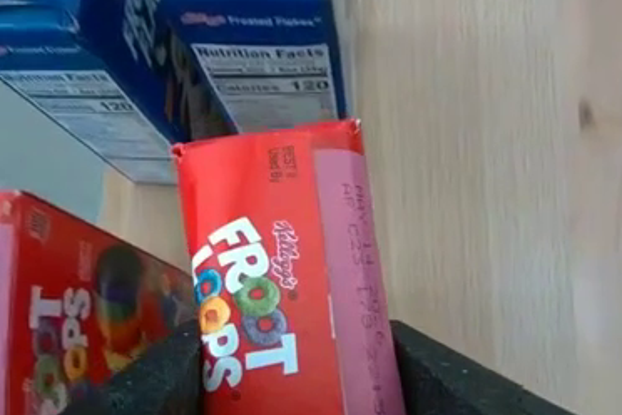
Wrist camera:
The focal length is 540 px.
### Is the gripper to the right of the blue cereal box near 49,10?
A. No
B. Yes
B

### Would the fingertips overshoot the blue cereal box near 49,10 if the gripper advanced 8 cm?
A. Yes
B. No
A

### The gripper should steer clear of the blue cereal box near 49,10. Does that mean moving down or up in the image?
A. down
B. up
A

